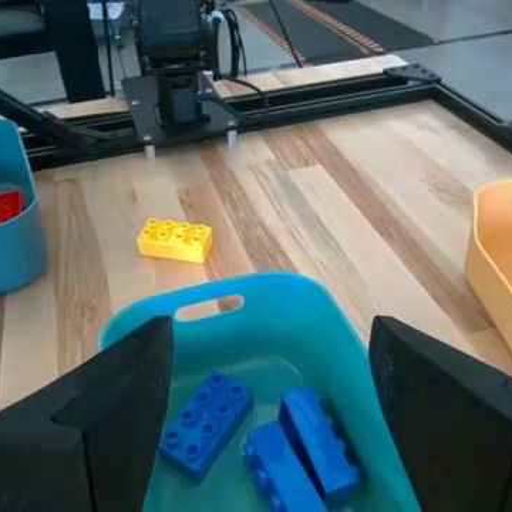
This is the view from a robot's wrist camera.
Operator: Quick one: is the blue block located at (x=199, y=431) under 80 millimeters wide?
Robot: Yes.
Operator: Length of the blue block located at (x=199, y=431)? No need to be exact.
Robot: 64 millimeters.
Operator: Could you estimate how far the blue brick located at (x=306, y=424) is from the camera? No need to be exact.
Robot: 275 millimeters.
